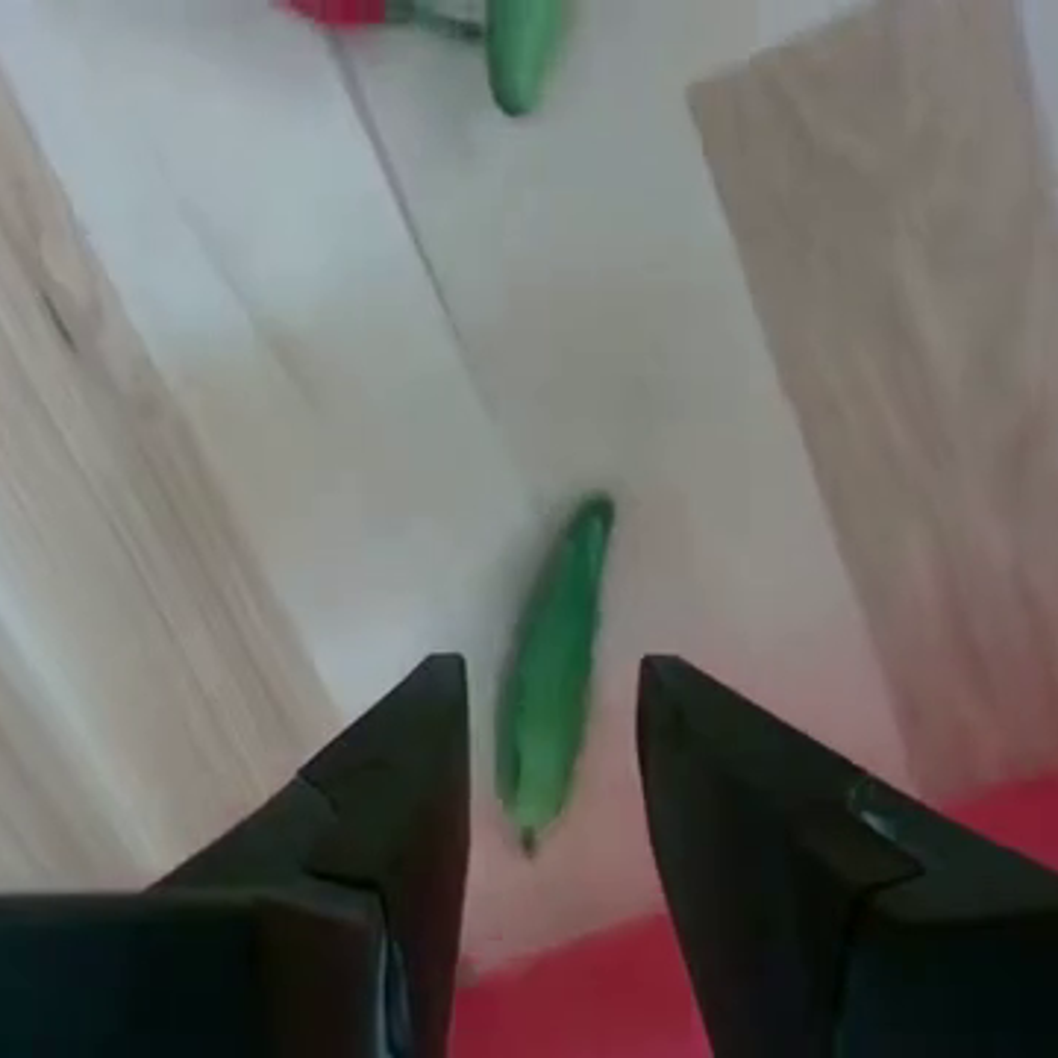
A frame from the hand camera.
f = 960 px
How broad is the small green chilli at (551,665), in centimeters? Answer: 1.3 cm
